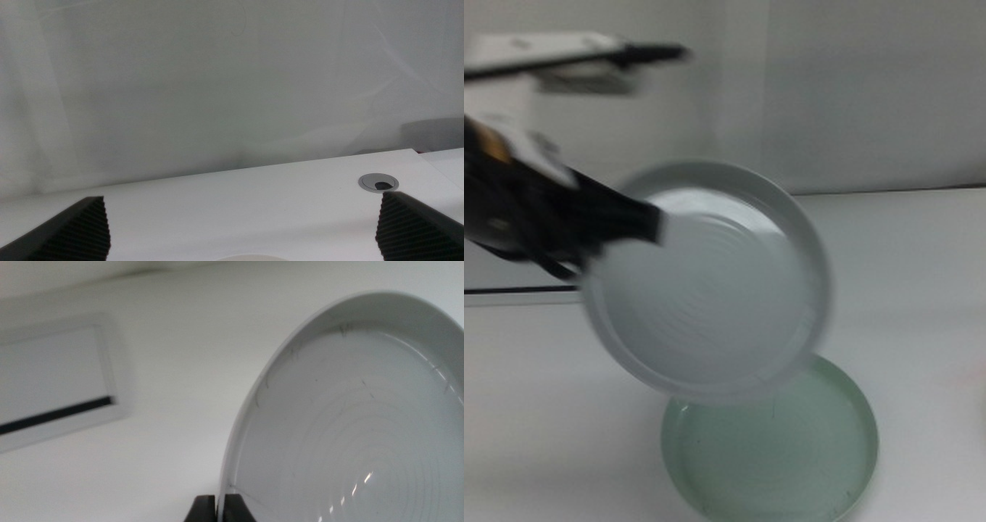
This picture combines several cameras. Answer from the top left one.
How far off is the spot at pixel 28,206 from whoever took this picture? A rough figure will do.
approx. 0.57 m

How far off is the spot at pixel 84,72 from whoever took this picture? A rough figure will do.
approx. 0.53 m

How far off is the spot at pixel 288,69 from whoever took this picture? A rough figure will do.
approx. 0.57 m

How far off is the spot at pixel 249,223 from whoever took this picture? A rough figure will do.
approx. 0.46 m

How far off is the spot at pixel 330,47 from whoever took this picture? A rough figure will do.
approx. 0.57 m

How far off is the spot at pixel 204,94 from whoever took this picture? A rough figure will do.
approx. 0.57 m

